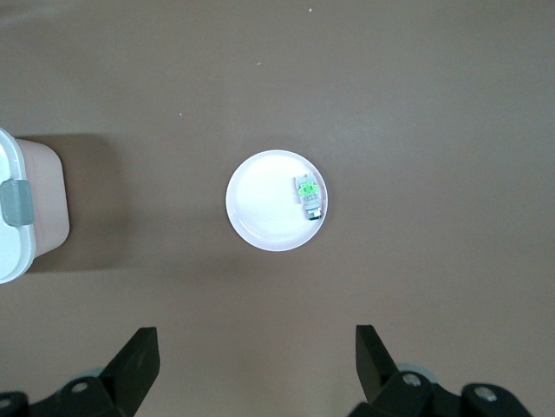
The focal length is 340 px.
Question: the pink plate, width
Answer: around 7.2 inches

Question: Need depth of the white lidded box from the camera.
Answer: around 18.9 inches

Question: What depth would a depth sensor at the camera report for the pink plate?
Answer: around 24.4 inches

